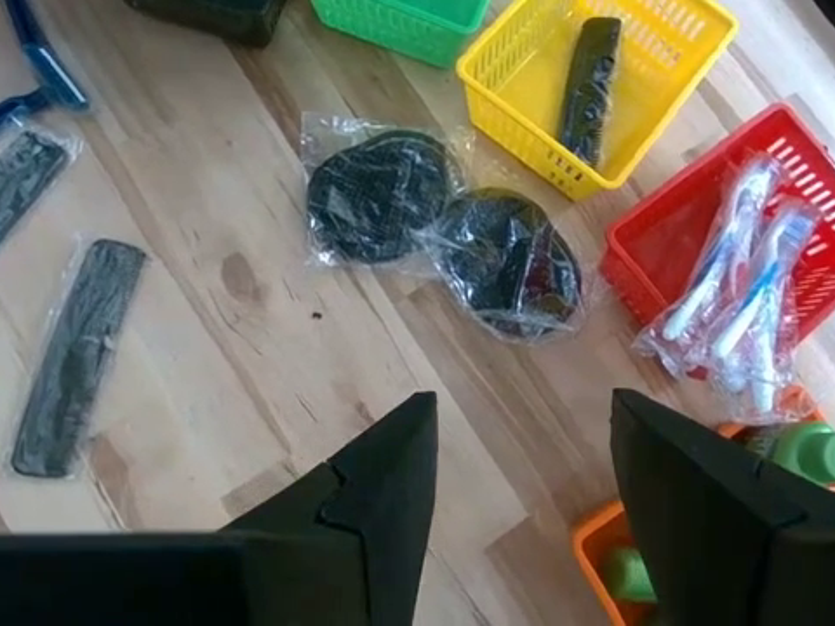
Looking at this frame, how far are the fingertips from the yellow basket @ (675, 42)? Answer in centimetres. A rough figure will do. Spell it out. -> Thirty-six centimetres.
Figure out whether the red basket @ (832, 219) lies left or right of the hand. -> Right.
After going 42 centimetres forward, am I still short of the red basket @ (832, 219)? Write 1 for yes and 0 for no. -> 0
